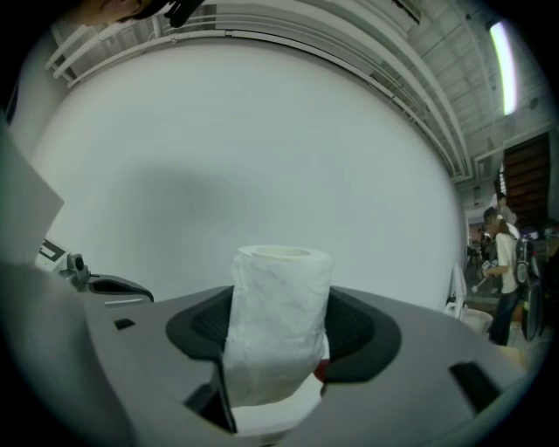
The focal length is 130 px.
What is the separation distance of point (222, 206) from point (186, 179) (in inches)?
4.44

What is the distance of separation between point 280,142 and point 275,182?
0.430 feet

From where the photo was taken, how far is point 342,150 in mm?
410

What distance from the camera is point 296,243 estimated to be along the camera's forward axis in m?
0.317

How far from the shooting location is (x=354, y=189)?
1.298 feet

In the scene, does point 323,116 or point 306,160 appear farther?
point 323,116

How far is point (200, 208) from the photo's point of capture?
10.52 inches

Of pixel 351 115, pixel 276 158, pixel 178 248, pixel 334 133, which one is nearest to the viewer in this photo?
pixel 178 248

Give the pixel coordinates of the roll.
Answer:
[278,271]

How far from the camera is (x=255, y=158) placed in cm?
31.8

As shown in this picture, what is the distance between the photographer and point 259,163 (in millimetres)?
319

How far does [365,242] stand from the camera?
0.382m

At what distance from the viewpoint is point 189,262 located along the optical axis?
9.69 inches

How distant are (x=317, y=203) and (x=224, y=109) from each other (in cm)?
40.2

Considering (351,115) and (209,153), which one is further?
(351,115)

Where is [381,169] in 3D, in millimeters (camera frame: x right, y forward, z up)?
(433, 464, 222)

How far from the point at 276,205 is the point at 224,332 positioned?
27.4 cm

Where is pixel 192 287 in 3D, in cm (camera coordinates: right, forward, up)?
(-19.2, 23.9, -14.5)
